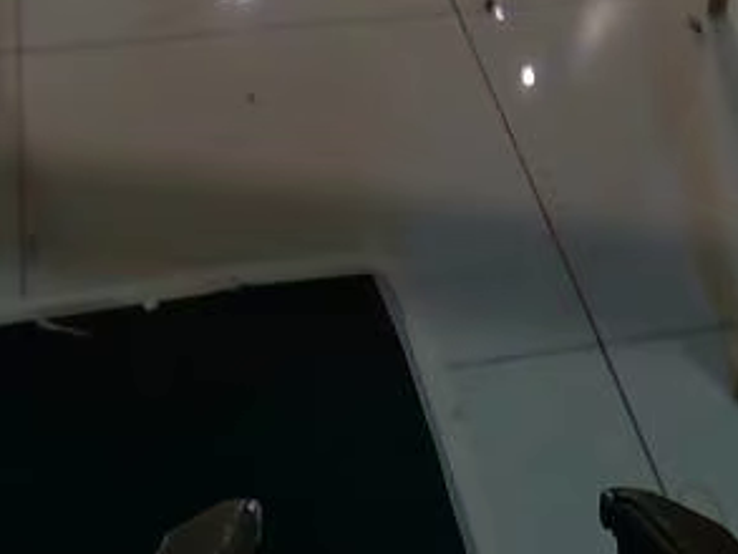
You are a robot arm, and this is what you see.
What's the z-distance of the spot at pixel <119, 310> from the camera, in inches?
about 37.4 inches
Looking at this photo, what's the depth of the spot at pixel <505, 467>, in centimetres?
about 87.2 centimetres
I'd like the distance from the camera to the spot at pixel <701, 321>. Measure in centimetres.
about 98.3 centimetres
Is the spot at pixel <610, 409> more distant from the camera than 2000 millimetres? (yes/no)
no
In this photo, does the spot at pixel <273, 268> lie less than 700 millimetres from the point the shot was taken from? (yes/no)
no
